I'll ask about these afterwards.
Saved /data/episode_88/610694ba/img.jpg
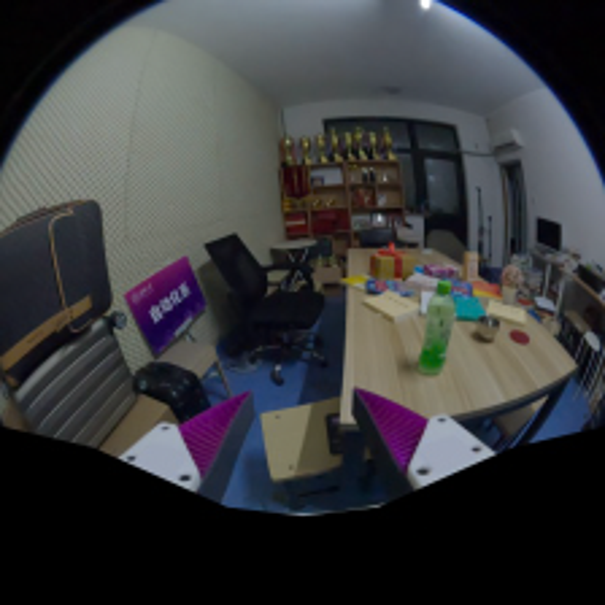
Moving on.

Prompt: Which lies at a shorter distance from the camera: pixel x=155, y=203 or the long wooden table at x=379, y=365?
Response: long wooden table at x=379, y=365

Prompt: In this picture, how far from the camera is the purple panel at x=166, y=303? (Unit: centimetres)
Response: 124.8

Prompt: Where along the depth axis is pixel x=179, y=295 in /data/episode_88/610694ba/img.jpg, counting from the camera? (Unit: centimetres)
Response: 137.0

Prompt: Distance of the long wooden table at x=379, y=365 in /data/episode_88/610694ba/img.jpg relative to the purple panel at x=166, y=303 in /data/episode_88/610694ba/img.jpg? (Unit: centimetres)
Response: 124.6

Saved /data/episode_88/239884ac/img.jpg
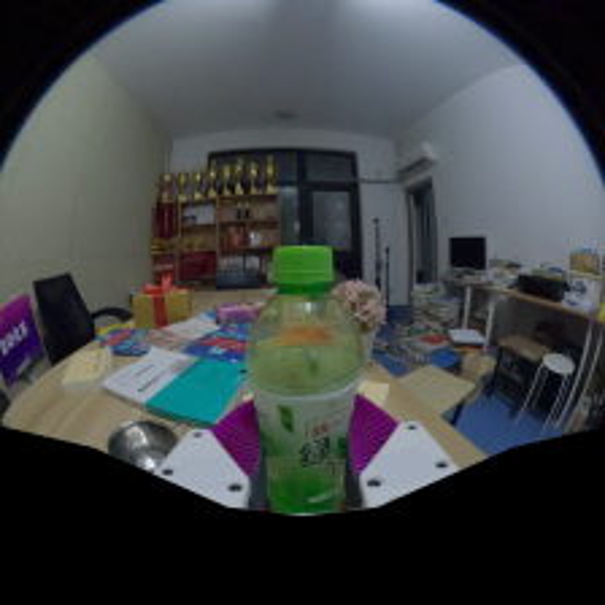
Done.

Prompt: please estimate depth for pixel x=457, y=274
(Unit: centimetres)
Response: 230.2

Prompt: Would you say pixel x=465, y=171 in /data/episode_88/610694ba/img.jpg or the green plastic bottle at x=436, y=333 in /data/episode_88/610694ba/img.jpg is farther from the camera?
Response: pixel x=465, y=171 in /data/episode_88/610694ba/img.jpg

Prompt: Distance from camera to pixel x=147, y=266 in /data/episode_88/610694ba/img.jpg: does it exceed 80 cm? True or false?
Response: True

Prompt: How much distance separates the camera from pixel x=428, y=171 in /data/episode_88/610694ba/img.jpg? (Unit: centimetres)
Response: 295.9

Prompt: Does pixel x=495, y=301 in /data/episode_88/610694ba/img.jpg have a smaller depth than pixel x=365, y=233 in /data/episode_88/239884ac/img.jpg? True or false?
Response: True

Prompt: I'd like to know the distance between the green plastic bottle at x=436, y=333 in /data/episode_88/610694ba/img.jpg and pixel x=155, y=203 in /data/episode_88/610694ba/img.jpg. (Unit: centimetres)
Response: 150.1

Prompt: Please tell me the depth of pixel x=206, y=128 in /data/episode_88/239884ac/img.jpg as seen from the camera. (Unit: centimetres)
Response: 253.7

